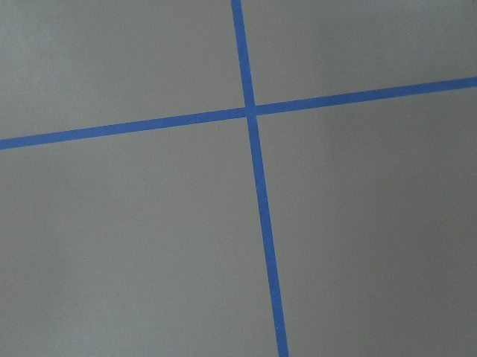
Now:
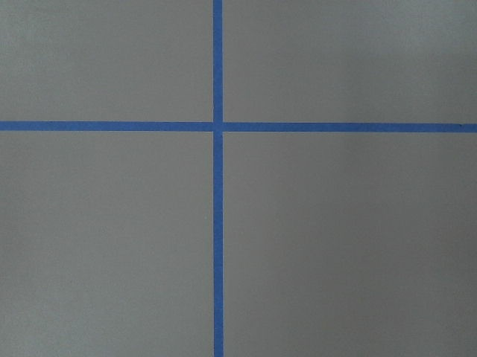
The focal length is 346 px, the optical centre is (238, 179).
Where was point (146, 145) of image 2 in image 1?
[178, 141]
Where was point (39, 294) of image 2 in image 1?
[86, 312]
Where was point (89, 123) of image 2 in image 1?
[116, 126]
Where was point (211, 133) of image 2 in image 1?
[244, 119]
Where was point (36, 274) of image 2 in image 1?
[81, 291]
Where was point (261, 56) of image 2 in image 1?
[287, 30]
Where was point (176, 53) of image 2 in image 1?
[197, 40]
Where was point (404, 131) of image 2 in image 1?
[453, 88]
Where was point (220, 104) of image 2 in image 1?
[250, 87]
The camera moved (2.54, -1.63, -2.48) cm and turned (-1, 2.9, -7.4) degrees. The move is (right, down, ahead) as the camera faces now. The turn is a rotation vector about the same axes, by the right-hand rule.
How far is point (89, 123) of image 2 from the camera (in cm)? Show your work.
In image 1: (116, 126)
Lens distortion: small
With the camera's turn undone = (116, 126) rotated by (1, -2.9, 7.4) degrees = (104, 102)
Disparity in y = 102 - 123 = -21 px
Pixels from centre = 102 - 179 = -77 px
Depth = (focal length × move down - pixels from centre × move ahead) / disparity = (346 × (-1.63) - (-77) × (-2.48)) / (-21) = (-563.98 - 190.96) / (-21) = -754.94 / (-21) = 35.9 cm
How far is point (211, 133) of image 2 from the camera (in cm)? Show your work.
In image 1: (244, 119)
Lens distortion: small
With the camera's turn undone = (244, 119) rotated by (1, -2.9, 7.4) degrees = (235, 113)
Disparity in x = 235 - 211 = 24 px
Pixels from centre = 235 - 238 = -3 px
Depth = (focal length × move right - pixels from centre × move ahead) / disparity = (346 × 2.54 - (-3) × (-2.48)) / 24 = (878.84 - 7.44) / 24 = 871.4 / 24 = 36.3 cm
